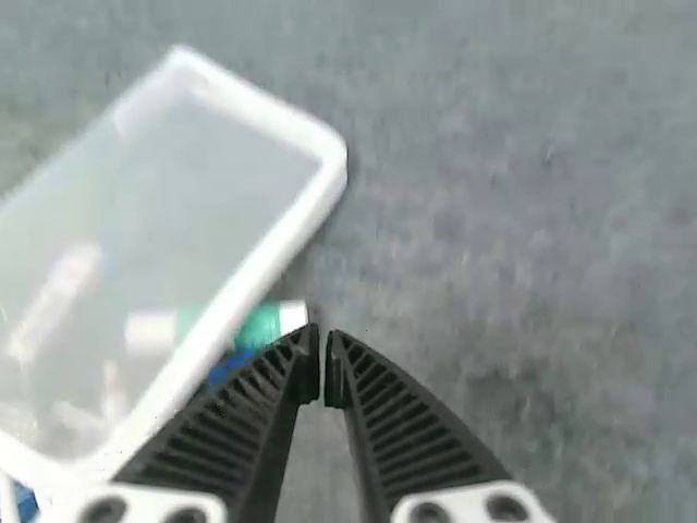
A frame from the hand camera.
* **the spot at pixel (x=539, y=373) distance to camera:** 0.23 m.
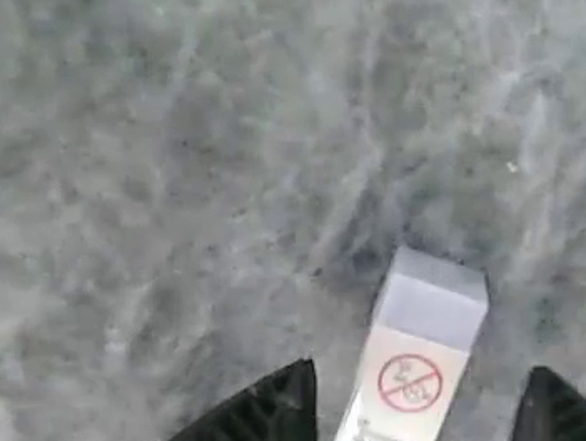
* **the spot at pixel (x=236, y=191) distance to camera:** 0.13 m.
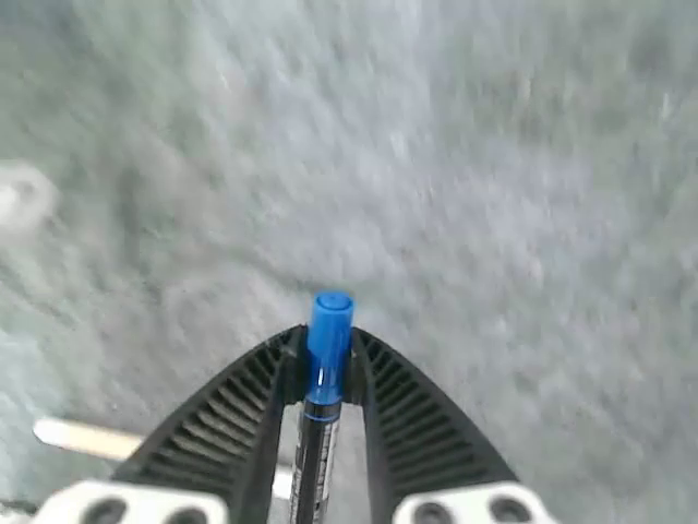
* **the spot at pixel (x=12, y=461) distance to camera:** 0.28 m.
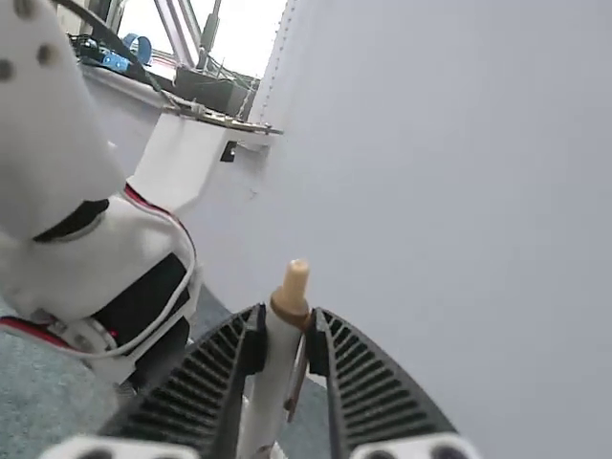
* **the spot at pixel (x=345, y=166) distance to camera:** 0.58 m.
